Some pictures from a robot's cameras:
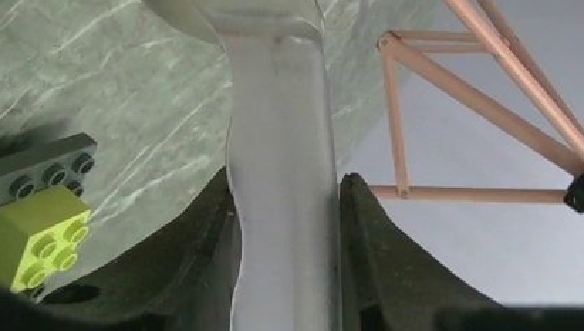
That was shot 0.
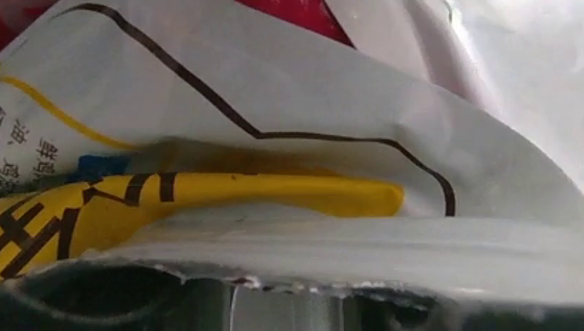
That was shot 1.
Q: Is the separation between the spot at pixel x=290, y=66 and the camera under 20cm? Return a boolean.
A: True
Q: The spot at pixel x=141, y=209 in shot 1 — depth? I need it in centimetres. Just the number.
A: 11.9
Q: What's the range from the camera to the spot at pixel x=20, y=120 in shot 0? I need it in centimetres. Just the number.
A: 25.7
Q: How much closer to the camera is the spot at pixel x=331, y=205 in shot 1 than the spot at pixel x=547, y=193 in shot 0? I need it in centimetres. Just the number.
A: 42.5
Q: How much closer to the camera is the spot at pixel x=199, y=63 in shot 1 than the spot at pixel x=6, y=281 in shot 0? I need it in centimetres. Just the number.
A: 11.9
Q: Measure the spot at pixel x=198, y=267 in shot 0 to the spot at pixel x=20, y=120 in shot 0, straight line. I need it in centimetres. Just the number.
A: 19.7
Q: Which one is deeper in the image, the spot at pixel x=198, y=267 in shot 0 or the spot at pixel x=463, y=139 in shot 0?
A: spot at pixel x=463, y=139 in shot 0
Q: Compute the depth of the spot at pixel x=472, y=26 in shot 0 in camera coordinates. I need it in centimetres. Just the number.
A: 43.7
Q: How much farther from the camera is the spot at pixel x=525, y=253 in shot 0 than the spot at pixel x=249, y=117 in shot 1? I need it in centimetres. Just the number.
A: 95.6
